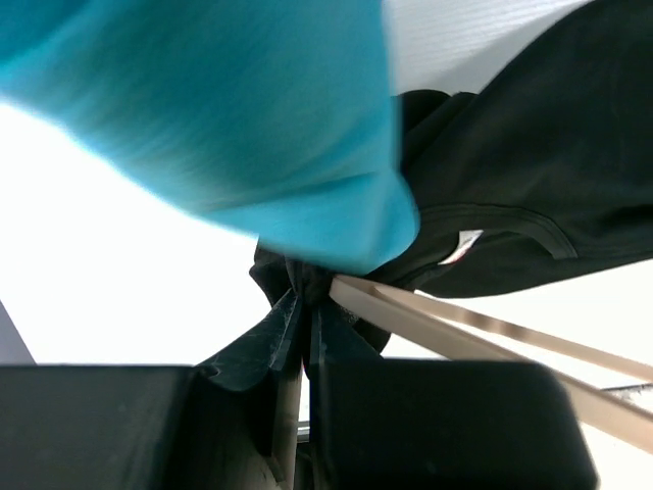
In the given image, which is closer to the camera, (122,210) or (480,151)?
(480,151)

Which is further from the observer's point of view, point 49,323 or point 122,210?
point 49,323

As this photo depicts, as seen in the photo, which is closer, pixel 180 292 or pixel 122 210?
pixel 122 210

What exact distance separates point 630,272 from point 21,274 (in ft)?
1.828

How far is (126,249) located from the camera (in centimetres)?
36.9

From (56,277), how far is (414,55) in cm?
38.2

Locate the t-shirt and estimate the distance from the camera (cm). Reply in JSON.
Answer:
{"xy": [510, 153], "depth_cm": 24.0}

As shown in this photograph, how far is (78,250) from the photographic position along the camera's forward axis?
37.5cm

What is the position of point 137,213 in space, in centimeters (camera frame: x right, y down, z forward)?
(-16.6, -3.4, 35.5)

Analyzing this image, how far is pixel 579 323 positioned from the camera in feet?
1.154

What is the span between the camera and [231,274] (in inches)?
14.47

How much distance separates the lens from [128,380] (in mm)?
34

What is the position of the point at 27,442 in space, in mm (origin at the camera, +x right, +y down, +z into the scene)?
(-23, 15, 30)

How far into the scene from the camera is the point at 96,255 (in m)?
0.375

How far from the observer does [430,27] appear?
280mm

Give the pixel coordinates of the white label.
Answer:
(464, 245)

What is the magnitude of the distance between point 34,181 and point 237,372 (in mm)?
380

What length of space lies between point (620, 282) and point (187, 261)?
37.8 cm

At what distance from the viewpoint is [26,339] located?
0.421 meters
